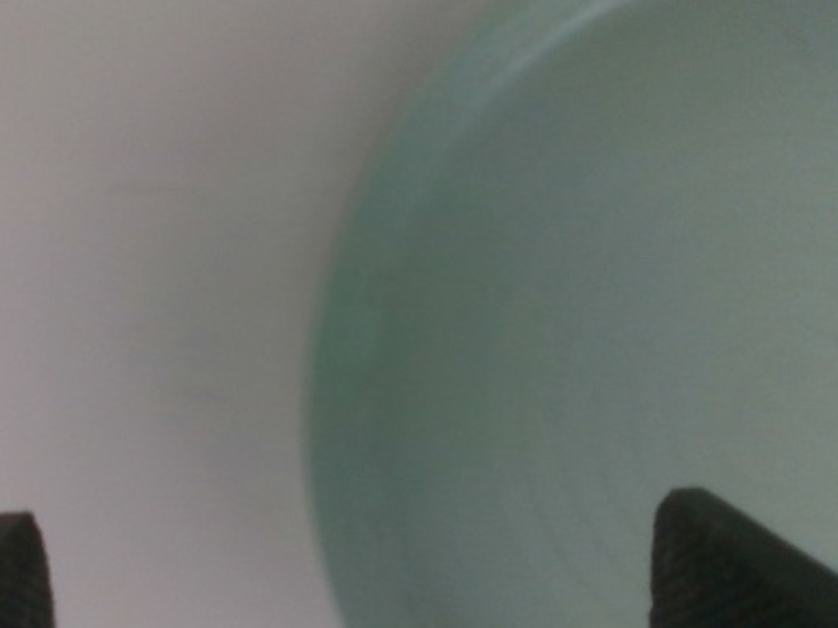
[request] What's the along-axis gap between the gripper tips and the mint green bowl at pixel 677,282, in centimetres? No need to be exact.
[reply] Something like 7 centimetres.
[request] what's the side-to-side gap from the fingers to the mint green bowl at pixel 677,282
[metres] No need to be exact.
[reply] It's 0.06 metres right.
